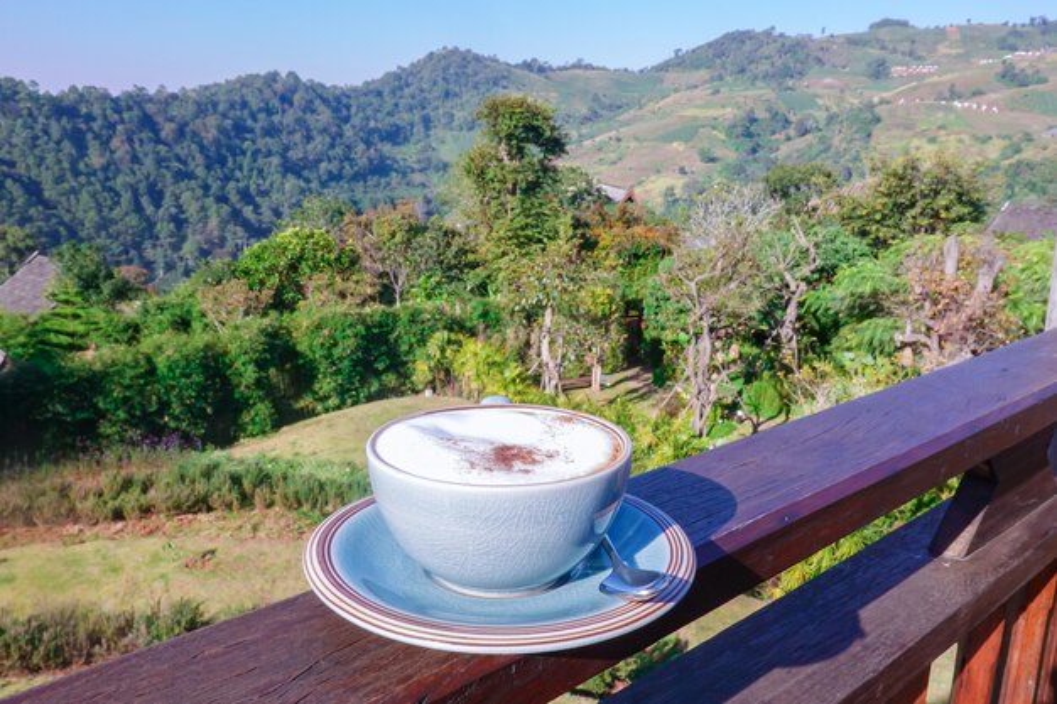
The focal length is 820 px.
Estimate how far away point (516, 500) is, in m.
0.48
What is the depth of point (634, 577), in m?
0.48
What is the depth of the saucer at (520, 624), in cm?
47.4
